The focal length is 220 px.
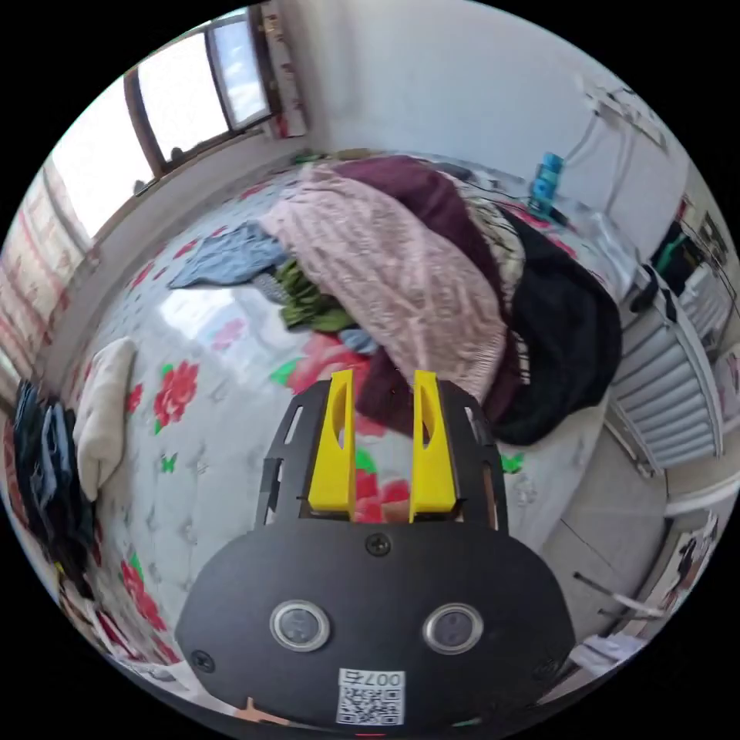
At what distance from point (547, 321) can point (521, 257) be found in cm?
10.6

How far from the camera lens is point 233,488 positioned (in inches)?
10.05

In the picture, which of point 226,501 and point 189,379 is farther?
point 189,379

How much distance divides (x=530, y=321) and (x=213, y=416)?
20.31 inches

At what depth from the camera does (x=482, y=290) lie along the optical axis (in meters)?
0.24

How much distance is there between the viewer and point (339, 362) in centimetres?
32.4

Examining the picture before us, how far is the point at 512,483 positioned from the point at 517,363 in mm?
156

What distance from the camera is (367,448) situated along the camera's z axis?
0.27 metres

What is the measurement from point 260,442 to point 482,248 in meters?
0.41

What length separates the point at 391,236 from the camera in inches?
9.89

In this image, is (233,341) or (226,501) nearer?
(226,501)

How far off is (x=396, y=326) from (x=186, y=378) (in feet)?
1.40

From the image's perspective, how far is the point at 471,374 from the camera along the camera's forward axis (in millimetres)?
244

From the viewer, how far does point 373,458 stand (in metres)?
0.26

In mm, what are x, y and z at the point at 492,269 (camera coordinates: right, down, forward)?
(163, -145, 245)

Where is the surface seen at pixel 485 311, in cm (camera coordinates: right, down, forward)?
(14.1, -8.1, 23.9)

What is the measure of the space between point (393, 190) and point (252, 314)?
35.0 cm

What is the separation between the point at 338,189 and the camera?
283mm

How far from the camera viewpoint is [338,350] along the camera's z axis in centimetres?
33.4

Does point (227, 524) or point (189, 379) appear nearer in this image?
point (227, 524)

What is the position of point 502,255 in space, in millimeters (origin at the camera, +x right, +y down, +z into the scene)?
(197, -181, 259)
